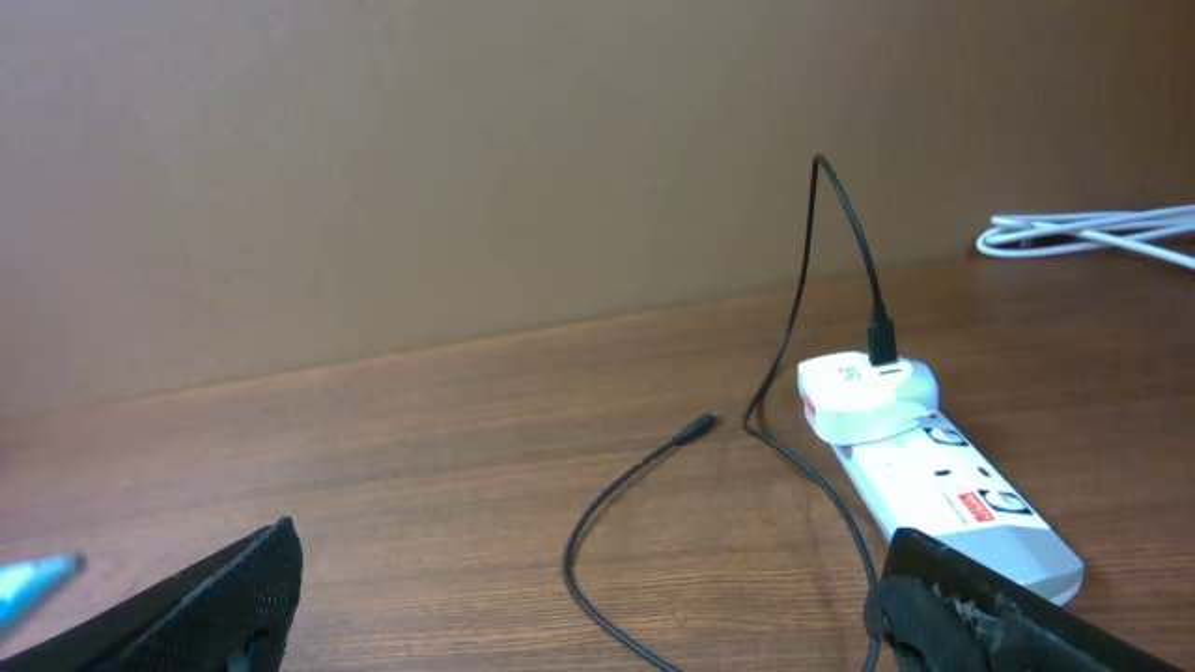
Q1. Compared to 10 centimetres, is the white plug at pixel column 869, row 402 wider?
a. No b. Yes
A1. a

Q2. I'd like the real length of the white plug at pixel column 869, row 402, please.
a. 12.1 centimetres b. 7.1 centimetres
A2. b

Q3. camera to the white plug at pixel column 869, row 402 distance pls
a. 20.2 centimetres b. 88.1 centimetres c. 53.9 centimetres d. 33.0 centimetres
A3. d

